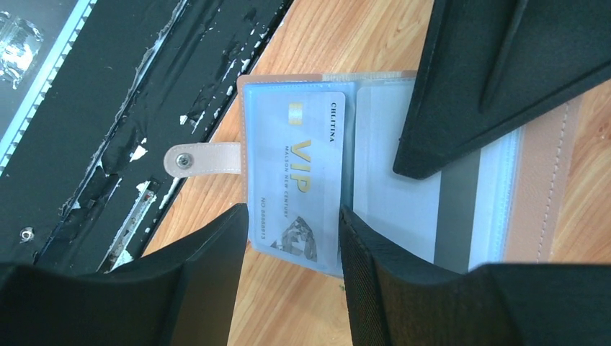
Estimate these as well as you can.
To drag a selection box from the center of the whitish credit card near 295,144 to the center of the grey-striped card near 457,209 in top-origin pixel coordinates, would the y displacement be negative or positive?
positive
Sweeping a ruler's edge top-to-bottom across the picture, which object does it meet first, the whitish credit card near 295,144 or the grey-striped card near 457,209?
the whitish credit card
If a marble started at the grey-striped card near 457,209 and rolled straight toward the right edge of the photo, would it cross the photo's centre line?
no
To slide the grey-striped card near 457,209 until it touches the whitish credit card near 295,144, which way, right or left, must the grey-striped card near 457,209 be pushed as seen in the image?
left
